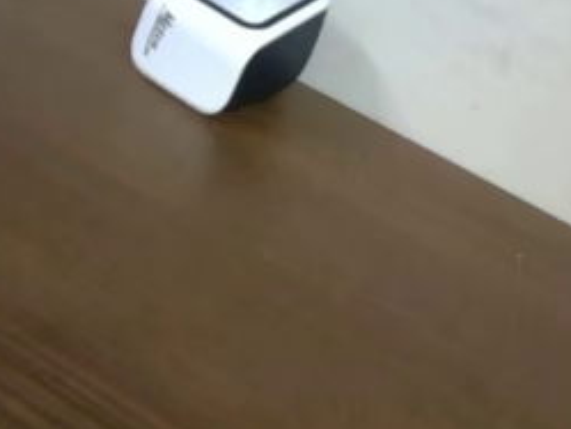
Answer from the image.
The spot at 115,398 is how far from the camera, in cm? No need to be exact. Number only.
31
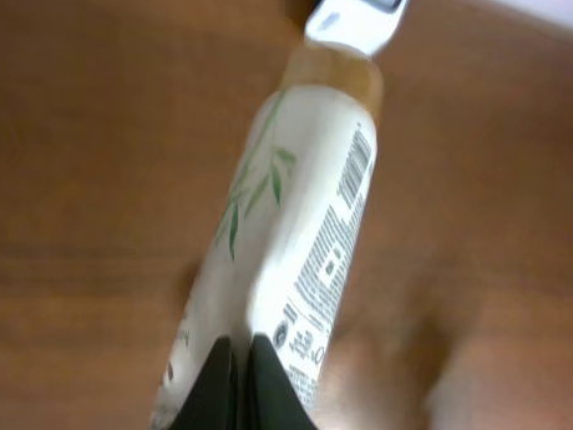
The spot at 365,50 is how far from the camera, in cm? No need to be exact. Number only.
48
